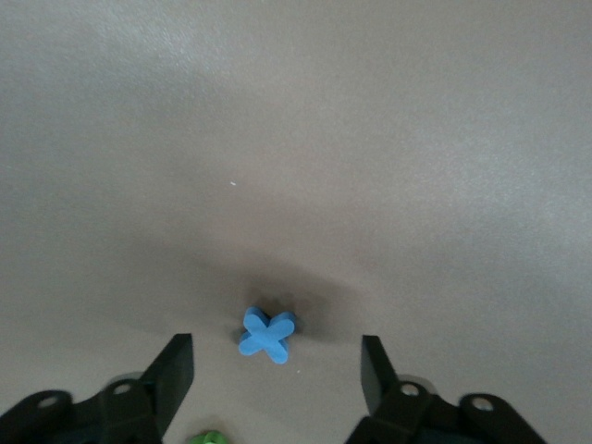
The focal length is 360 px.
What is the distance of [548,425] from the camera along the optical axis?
18.4cm

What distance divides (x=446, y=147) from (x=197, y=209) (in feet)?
0.372

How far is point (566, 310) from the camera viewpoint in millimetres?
170

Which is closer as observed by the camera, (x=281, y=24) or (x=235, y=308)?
(x=281, y=24)

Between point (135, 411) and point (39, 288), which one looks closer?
point (135, 411)

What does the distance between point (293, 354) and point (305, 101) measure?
12.0cm

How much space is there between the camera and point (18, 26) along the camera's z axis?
0.485 ft

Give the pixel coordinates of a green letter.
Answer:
(205, 437)

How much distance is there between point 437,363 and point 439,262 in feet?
0.175

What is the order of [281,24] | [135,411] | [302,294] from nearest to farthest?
[135,411]
[281,24]
[302,294]

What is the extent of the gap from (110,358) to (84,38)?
15.0cm

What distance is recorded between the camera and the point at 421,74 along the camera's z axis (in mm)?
148

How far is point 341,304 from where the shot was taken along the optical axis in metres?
0.172

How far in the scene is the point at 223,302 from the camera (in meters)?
0.173

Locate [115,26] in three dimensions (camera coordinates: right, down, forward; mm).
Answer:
(-76, -83, 147)

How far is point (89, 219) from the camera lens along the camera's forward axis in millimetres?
165

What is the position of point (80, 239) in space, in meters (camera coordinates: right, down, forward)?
(-0.103, 0.006, 0.168)

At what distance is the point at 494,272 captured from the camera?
6.56 inches
